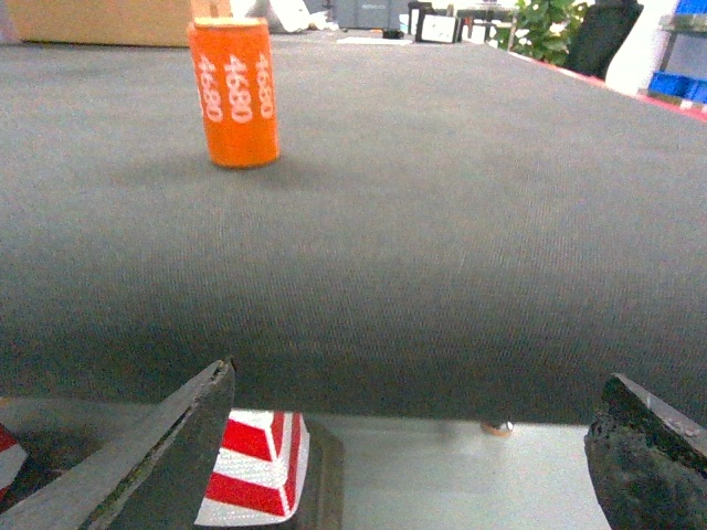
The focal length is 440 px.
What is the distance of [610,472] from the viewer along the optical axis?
0.089 meters

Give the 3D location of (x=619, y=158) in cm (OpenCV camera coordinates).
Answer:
(20.5, -9.3, 35.2)

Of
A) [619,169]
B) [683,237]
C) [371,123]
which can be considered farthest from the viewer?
[371,123]

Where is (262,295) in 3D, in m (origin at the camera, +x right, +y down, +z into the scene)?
(-0.043, 0.009, 0.194)

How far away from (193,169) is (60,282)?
131 mm

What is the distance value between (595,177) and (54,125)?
44.5 centimetres

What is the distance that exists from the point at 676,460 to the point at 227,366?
0.086 meters

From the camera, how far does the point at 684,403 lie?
0.204m

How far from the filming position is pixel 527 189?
0.283 metres

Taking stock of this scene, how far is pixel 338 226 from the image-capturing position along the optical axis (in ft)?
0.755

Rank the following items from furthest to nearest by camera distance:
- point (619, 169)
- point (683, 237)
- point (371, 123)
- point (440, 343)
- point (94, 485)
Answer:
1. point (371, 123)
2. point (619, 169)
3. point (683, 237)
4. point (440, 343)
5. point (94, 485)

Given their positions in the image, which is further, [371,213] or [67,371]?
[371,213]

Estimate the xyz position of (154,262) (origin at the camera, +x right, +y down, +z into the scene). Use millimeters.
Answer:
(-94, -6, 200)

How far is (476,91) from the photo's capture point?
616mm

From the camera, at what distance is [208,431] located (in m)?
0.088

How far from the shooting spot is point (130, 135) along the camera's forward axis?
36.4cm

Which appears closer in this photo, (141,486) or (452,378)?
(141,486)

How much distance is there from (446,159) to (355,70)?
0.522 metres

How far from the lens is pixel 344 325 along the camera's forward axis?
0.647ft

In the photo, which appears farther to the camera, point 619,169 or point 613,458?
point 619,169

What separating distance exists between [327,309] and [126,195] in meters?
0.147

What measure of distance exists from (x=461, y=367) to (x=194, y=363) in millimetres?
119

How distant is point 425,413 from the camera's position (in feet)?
0.687
